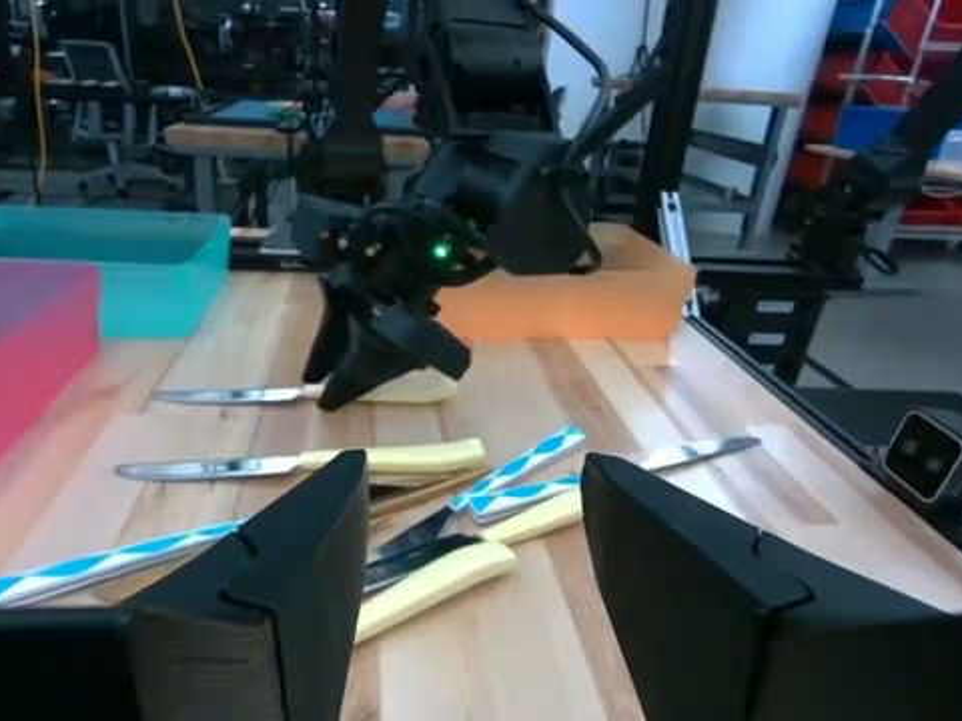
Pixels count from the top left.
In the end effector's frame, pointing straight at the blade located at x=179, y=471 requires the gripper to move down.
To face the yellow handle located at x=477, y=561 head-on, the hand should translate 1.8cm right and 13.1cm down.
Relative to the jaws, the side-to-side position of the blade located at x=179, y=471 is 14.7cm left.
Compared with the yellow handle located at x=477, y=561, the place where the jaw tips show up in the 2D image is higher.
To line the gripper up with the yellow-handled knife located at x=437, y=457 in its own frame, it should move 0.2cm right and 12.4cm down.
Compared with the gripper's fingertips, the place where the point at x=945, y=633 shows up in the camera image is lower.
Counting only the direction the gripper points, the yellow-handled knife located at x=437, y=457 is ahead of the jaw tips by 24.1cm.
